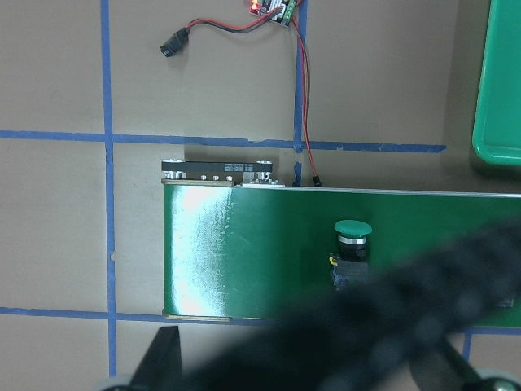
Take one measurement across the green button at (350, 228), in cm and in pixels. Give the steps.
True size ≈ 3.9 cm
Edges: (334, 228), (371, 228)
Apparent size = 371 - 334 = 37 px
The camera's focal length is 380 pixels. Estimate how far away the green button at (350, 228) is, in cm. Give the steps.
Distance = focal length × true size / apparent size = 380 × 3.9 / 37 = 40.1 cm
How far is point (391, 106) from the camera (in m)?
0.47
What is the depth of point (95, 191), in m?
0.49
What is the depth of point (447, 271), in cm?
19.3
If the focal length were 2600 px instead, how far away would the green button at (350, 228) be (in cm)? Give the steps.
Distance = focal length × true size / apparent size = 2600 × 3.9 / 37 = 274.1 cm
